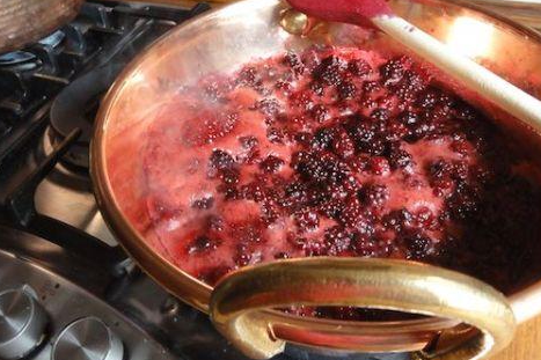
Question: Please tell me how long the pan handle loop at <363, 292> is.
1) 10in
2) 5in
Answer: 2)

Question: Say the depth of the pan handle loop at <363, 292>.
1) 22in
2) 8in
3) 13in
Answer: 3)

